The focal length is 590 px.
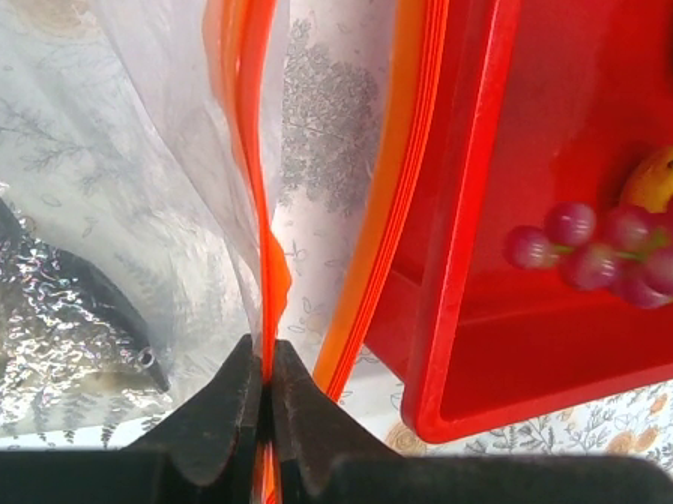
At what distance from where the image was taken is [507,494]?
3.2cm

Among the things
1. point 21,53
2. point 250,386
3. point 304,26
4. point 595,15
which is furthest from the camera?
point 595,15

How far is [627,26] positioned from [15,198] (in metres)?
0.338

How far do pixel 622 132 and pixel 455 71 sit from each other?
18.8cm

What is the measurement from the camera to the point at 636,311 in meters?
0.429

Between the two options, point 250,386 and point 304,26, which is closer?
point 250,386

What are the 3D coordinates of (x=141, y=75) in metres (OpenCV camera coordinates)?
(-0.078, -0.071, 0.232)

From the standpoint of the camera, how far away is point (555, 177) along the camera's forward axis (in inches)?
14.54

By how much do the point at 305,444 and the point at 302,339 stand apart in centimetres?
24.4

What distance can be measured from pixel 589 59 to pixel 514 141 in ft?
0.211

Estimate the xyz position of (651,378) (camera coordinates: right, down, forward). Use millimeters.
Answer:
(183, 75, 361)

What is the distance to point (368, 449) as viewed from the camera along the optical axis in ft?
0.255

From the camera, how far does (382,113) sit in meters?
0.297

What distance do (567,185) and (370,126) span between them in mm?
149

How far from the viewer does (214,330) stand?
11.39 inches

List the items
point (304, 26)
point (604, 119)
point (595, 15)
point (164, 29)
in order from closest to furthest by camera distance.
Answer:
point (164, 29) → point (304, 26) → point (595, 15) → point (604, 119)

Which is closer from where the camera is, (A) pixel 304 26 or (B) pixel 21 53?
(B) pixel 21 53

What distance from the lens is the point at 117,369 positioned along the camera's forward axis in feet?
0.883

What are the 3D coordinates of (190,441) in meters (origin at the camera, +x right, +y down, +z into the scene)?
(-0.020, 0.026, 0.077)

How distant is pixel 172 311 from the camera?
0.274 m

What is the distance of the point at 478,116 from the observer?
0.745 ft

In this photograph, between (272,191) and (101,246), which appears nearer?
(101,246)

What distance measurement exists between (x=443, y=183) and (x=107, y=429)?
19.6 centimetres
